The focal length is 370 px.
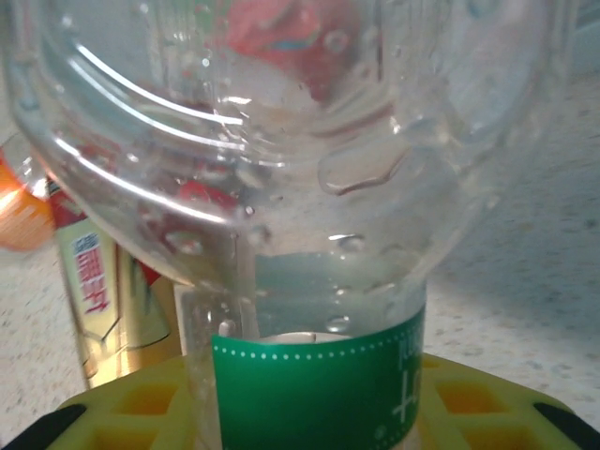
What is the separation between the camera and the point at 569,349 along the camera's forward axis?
160mm

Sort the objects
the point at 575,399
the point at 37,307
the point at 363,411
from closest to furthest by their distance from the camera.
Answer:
the point at 363,411, the point at 575,399, the point at 37,307

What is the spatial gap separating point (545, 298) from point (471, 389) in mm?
128

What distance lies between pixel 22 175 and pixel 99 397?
21.2cm

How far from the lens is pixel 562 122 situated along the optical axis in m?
0.17

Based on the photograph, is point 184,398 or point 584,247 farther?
point 584,247

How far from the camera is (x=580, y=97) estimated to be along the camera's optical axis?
0.561 feet

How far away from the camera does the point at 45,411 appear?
0.825ft

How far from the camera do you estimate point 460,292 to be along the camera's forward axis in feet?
0.58

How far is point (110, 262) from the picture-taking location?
0.17 meters

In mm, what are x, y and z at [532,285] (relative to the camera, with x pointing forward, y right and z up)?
(168, 107, -26)

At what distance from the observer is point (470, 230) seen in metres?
0.18

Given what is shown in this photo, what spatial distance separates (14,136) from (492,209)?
0.28 m

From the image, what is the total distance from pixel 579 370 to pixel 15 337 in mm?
352

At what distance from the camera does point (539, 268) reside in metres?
0.17

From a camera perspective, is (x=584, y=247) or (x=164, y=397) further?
(x=584, y=247)

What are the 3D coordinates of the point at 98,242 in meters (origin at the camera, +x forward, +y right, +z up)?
(0.170, -0.094, -0.006)

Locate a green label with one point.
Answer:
(319,375)
